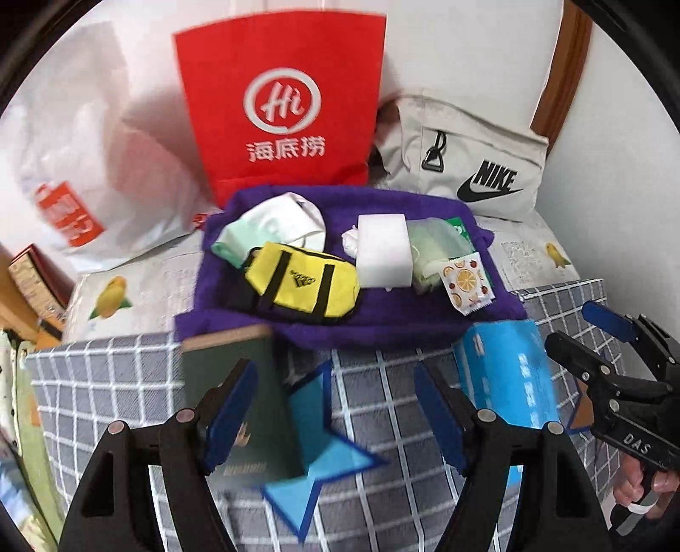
The distance between the lens and the red paper bag seen at (289, 106) is 24 cm.
The distance between the lens and the grey checked cloth is 22 cm.
The distance between the lens and the white foam block is 24 cm.
The distance between the lens and the fruit-print sachet is 27 cm.
The distance between the lens and the dark green booklet is 17 cm.
The distance between the lens and the beige Nike bag seen at (468, 170) is 32 cm.
The camera is separated from the purple towel by 23 cm.
